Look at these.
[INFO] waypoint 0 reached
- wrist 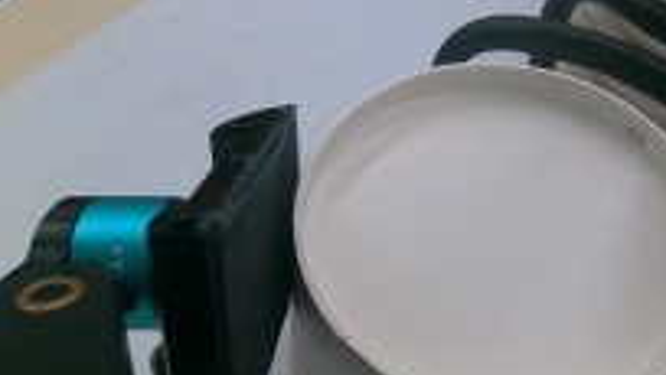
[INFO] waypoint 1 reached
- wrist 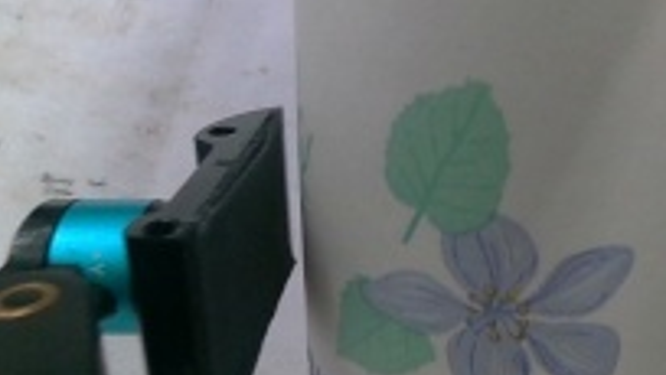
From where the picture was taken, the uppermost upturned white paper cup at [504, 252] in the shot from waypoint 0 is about 0.088 meters away.
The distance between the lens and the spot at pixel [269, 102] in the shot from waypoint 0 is 0.293 meters.
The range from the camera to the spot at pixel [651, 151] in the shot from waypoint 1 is 0.057 meters.
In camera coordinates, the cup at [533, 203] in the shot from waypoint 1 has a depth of 0.059 meters.
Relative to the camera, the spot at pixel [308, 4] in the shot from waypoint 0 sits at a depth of 0.334 meters.
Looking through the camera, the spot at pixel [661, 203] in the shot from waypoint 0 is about 0.091 meters away.
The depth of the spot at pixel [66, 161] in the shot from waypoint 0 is 0.276 meters.
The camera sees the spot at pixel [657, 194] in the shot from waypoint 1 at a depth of 0.059 meters.
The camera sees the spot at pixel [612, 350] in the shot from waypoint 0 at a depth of 0.080 meters.
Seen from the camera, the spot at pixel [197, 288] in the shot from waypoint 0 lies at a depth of 0.077 meters.
